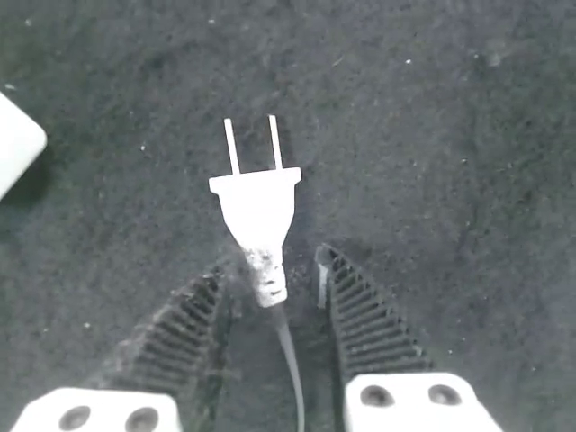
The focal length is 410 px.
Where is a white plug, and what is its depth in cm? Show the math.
Position in the image: (258, 210)
Opposite edges: (225, 223), (294, 193)
Size in the image = √((294 - 225)² + (223 - 193)²) = 75 px
True size ≈ 2.1 cm
Distance from the camera = focal length · true size / size in the image = 410 · 2.1 / 75 = 11.5 cm
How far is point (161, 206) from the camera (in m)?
0.118
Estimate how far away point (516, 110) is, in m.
0.120
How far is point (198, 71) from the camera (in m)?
0.110
